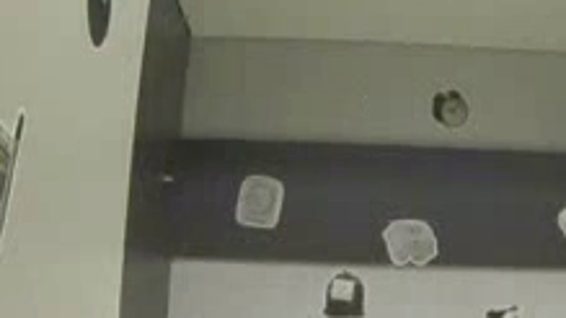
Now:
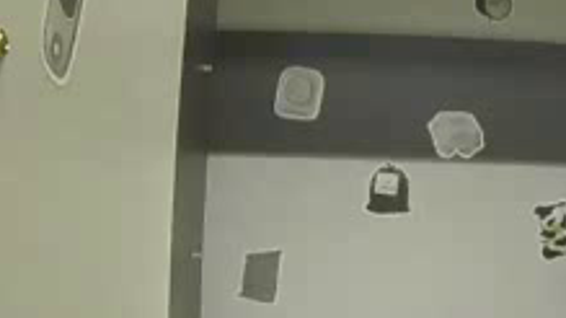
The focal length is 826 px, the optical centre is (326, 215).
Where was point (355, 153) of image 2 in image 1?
[312, 260]
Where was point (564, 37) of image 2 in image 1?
[520, 143]
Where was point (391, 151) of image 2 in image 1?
[347, 258]
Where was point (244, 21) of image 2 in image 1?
[206, 130]
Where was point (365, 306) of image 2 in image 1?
out of view
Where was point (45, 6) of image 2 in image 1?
out of view
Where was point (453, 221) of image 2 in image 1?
out of view
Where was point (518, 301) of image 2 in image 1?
out of view
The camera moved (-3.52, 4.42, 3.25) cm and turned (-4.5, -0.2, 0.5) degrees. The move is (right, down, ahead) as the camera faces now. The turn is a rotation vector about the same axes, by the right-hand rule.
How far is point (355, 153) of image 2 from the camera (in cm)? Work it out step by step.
Same point in image 1: (312, 260)
Lens distortion: too large to triangulate
Depth ≈ 69.6 cm
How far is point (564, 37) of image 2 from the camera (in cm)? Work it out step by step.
Same point in image 1: (520, 143)
Lens distortion: too large to triangulate
Depth ≈ 69.9 cm
